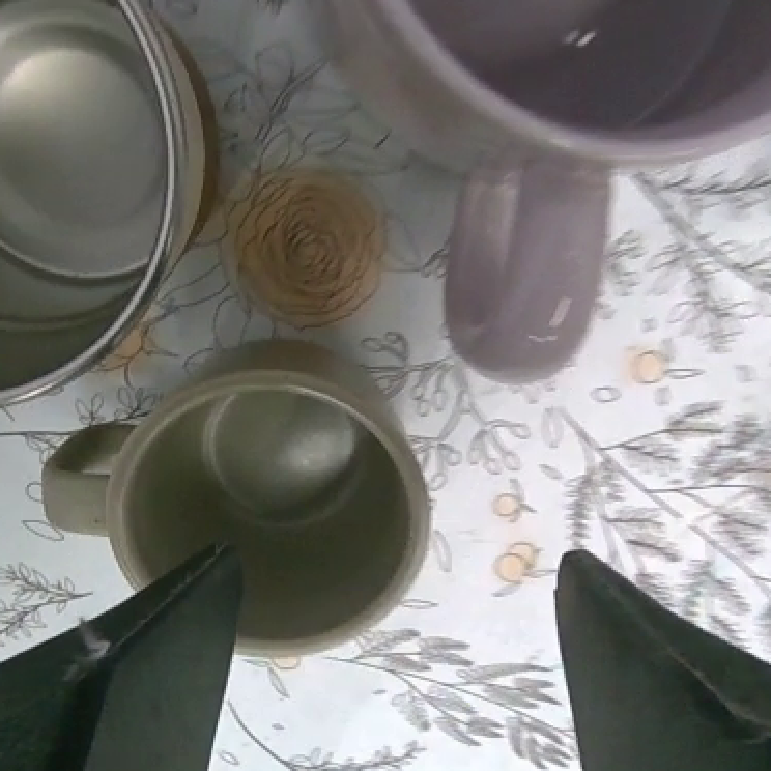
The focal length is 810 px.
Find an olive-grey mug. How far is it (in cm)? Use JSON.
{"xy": [276, 454], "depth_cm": 21.0}
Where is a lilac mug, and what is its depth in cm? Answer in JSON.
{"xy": [539, 75], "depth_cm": 18.9}
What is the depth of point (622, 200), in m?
0.202
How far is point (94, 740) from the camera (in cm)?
8.3
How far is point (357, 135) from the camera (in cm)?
19.1
